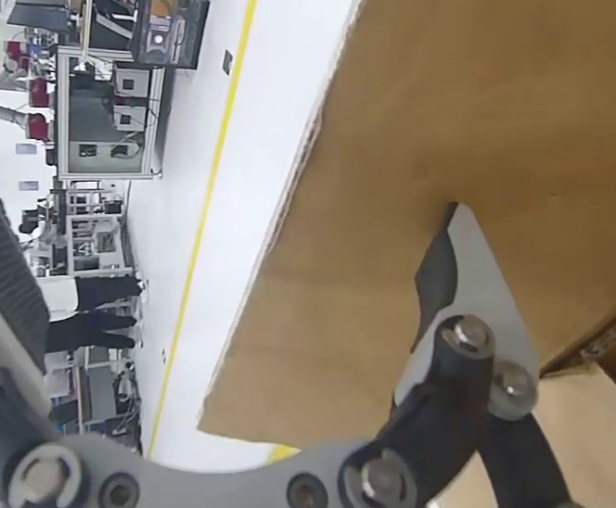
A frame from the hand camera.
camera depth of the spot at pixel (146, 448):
4.91 m.
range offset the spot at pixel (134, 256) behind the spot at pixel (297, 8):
3.27 m.
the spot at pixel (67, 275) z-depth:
4.25 m.
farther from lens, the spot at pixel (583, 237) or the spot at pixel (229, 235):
The spot at pixel (229, 235).
